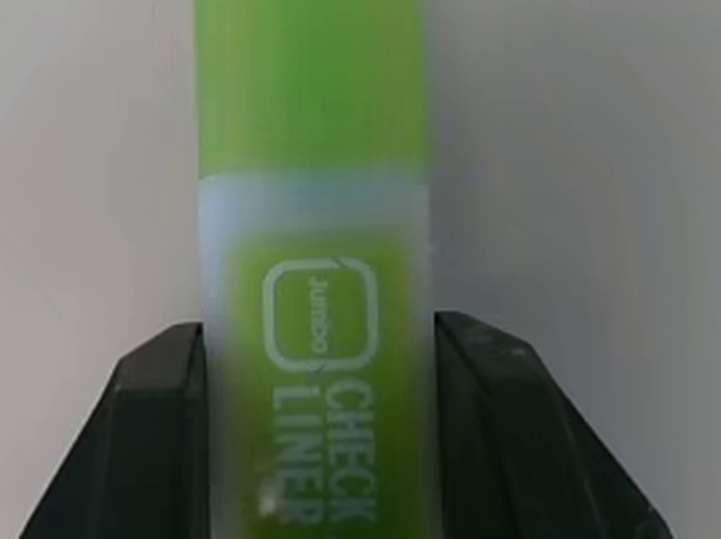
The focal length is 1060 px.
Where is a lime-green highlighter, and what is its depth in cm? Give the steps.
Location: (312, 207)
Edges: (208, 332), (428, 321)
Span in pixels = sqrt((428 - 208)^2 + (332 - 321)^2) = 220 px
Physical span: about 2.3 cm
Distance = focal length * physical span / span in pixels = 1060 * 2.3 / 220 = 11.1 cm
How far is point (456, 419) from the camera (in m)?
0.105
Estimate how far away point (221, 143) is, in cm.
11.3
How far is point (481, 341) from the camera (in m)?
0.110
